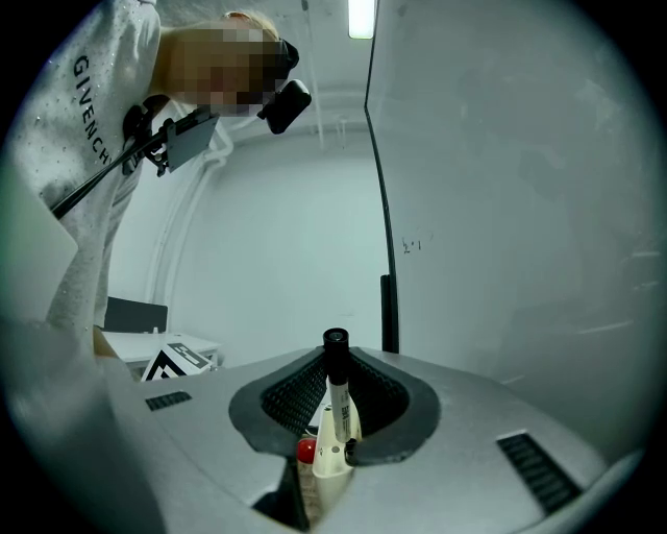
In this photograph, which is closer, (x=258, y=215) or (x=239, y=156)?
(x=258, y=215)

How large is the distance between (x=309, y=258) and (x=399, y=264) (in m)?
1.317

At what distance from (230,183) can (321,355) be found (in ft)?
8.440

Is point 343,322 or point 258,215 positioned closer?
point 343,322

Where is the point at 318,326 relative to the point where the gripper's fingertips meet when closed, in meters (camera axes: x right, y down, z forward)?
(-0.129, 0.491, 1.220)

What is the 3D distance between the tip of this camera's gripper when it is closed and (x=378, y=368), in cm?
4.6

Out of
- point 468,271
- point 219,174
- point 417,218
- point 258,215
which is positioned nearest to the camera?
point 468,271

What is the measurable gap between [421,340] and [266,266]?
154.8cm

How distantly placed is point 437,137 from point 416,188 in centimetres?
6.1

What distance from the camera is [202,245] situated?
1.606 m

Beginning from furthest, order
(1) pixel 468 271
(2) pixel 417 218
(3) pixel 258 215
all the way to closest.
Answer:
(3) pixel 258 215
(2) pixel 417 218
(1) pixel 468 271

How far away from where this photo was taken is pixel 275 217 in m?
1.628

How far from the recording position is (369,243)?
1.489 metres

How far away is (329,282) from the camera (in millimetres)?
1420

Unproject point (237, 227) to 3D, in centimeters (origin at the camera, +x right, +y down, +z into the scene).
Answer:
(-111.9, -43.1, 163.3)

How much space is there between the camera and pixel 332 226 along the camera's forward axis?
155.8cm

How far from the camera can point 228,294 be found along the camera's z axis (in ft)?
4.723

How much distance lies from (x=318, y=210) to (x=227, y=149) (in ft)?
5.381

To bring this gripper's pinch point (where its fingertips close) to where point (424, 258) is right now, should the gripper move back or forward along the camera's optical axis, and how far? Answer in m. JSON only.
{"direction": "forward", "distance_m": 0.044}

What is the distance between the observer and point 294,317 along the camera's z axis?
135.8cm

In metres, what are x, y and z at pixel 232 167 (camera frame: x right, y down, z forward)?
(-1.539, -1.492, 1.935)

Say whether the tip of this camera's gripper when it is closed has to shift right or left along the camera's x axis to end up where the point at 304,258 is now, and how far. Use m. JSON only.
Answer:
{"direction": "left", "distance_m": 0.270}

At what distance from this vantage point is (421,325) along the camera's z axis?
0.485 feet

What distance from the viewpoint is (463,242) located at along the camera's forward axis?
9.7 cm

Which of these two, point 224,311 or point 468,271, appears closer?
point 468,271

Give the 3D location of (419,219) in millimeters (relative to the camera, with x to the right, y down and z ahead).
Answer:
(95, -51, 159)

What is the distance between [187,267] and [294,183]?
1703mm
